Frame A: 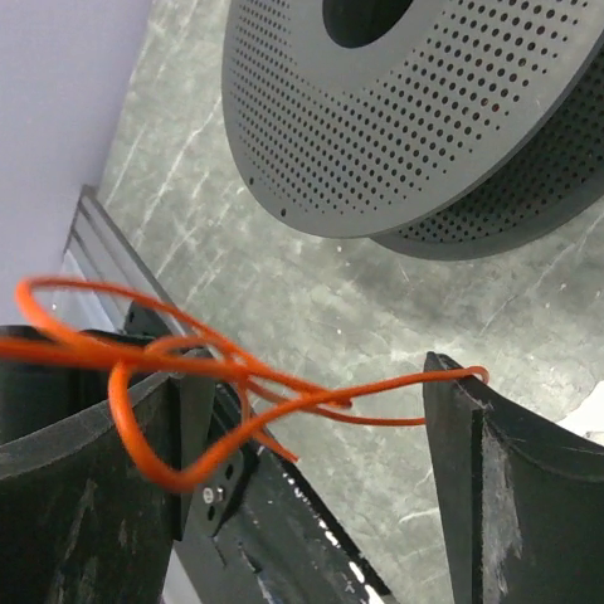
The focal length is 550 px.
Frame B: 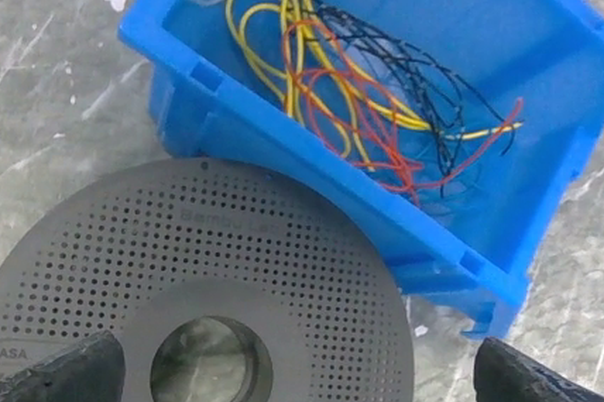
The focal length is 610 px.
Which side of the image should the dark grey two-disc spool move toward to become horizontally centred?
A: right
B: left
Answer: A
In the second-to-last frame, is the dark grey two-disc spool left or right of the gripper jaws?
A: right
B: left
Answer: A
